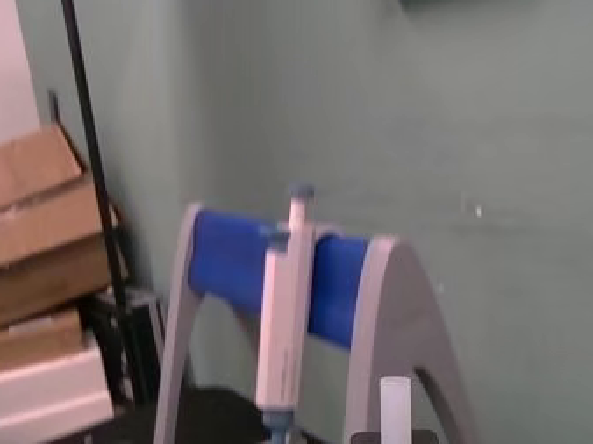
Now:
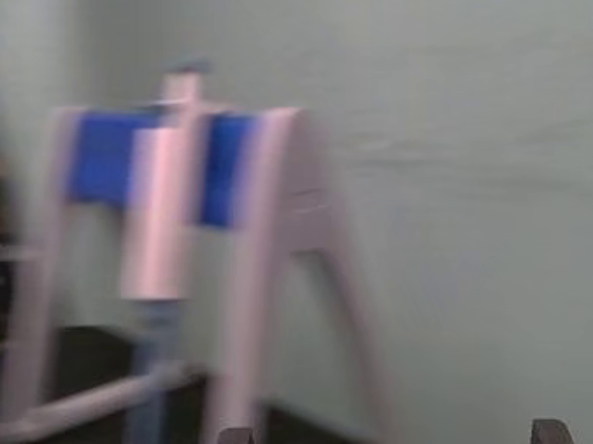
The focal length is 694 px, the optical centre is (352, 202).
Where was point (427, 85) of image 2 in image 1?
[522, 157]
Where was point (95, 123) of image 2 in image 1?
[211, 224]
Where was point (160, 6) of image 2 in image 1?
[263, 74]
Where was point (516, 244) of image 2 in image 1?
out of view
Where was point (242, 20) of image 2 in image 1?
[341, 89]
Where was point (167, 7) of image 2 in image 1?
[269, 76]
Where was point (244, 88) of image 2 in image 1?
[344, 154]
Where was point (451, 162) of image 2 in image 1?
[549, 233]
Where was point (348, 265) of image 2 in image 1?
[448, 376]
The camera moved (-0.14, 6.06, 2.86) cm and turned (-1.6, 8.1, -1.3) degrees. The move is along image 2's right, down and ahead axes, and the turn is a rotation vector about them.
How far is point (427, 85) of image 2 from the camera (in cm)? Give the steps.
Same point in image 1: (522, 157)
Lens distortion: small
With the camera's turn undone = (522, 157) rotated by (1.6, -8.1, 1.3) degrees = (422, 141)
Disparity in y = 141 - 85 = 56 px
Pixels from centre = 141 - 202 = -61 px
Depth = (focal length * move down - pixels from centre * move ahead) / disparity = (694 * 6.06 - (-61) * 2.86) / 56 = (4205.64 - (-174.46)) / 56 = 4380.1 / 56 = 78.2 cm
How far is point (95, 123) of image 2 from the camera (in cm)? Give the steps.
Same point in image 1: (211, 224)
Lens distortion: small
With the camera's turn undone = (211, 224) rotated by (1.6, -8.1, 1.3) degrees = (105, 201)
Disparity in y = 201 - 123 = 78 px
Pixels from centre = 201 - 202 = -1 px
Depth = (focal length * move down - pixels from centre * move ahead) / disparity = (694 * 6.06 - (-1) * 2.86) / 78 = (4205.64 - (-2.86)) / 78 = 4208.5 / 78 = 54.0 cm
